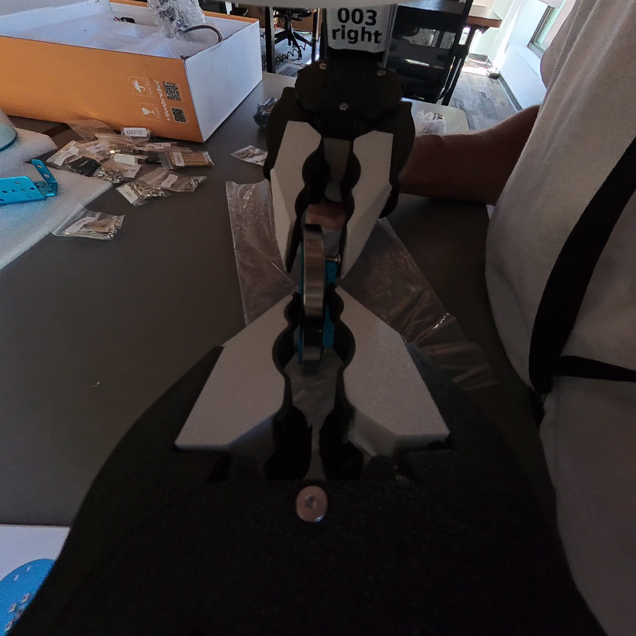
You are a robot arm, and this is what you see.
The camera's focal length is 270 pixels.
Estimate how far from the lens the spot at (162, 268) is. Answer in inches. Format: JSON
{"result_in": 9.4}
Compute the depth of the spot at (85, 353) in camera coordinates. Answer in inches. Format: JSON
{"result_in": 7.4}
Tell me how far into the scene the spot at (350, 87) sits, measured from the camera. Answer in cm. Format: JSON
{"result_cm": 17.9}
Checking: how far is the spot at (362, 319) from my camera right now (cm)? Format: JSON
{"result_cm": 10.9}
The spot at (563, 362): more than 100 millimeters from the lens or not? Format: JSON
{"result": true}
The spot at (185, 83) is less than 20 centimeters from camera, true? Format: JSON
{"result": false}
